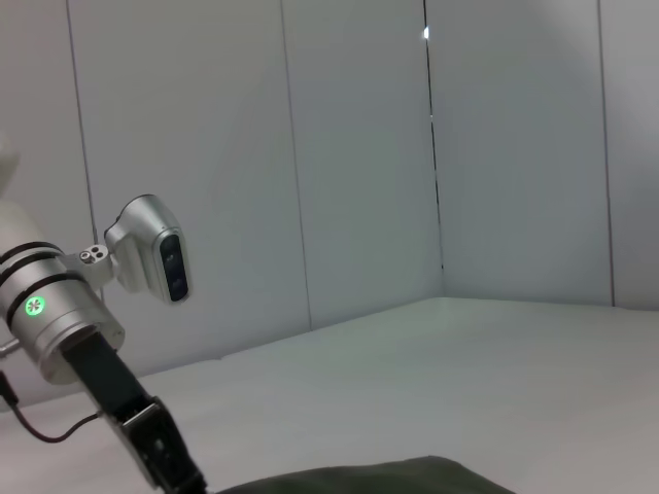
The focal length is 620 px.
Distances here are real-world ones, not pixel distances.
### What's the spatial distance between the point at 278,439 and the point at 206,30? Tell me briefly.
Around 28.1 in.

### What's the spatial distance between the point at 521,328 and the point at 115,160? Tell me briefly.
Around 27.1 in.

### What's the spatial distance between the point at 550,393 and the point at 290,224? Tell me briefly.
Around 23.8 in.

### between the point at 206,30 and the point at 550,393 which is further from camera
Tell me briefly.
It's the point at 206,30.

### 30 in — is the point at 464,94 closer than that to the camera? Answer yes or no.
no

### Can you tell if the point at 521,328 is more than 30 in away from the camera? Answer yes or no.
yes

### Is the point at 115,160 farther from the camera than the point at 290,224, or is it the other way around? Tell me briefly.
The point at 290,224 is further away.

